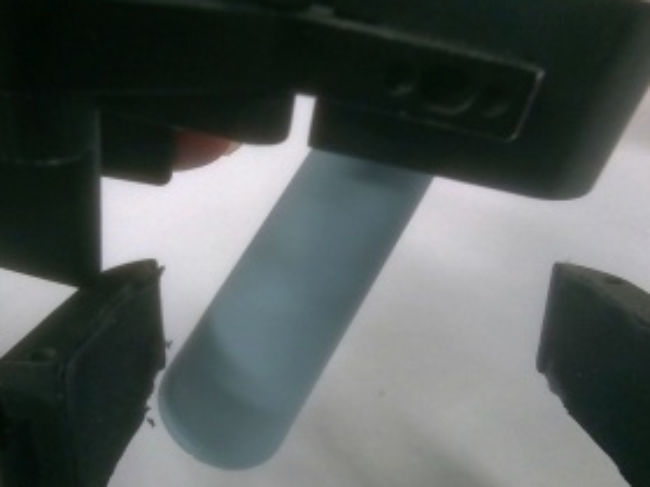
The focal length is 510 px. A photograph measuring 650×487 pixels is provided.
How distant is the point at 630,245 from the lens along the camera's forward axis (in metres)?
0.171

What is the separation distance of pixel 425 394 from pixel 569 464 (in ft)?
0.133

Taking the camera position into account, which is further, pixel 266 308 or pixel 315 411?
pixel 315 411

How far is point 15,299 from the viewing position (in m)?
0.247

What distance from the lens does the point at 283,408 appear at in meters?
0.094

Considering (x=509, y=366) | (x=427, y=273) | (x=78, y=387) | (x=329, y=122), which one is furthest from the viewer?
(x=427, y=273)

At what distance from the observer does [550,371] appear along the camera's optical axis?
0.385ft

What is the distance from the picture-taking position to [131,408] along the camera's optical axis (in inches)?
3.82

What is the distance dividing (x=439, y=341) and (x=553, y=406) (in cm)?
3.8

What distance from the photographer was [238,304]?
9.0 cm

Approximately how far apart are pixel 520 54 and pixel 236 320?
0.065 m

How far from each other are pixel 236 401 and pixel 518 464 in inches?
3.15

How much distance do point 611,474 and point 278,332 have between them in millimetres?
93

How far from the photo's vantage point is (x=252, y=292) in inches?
3.48

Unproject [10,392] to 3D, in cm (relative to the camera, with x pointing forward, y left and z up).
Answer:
(7.4, 4.8, -2.3)

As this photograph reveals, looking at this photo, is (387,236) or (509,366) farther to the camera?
(509,366)

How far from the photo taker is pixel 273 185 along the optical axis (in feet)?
0.857

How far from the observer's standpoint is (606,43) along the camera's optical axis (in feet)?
0.136

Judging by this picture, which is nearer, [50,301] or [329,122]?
[329,122]

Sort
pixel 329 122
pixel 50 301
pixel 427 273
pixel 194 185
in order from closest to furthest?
pixel 329 122 → pixel 427 273 → pixel 50 301 → pixel 194 185

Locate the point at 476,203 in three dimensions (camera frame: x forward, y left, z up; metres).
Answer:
(0.209, -0.061, 0.016)

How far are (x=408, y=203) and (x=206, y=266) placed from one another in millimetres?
165

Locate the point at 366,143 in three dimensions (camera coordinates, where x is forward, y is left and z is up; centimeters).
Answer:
(4.7, -0.4, 0.9)
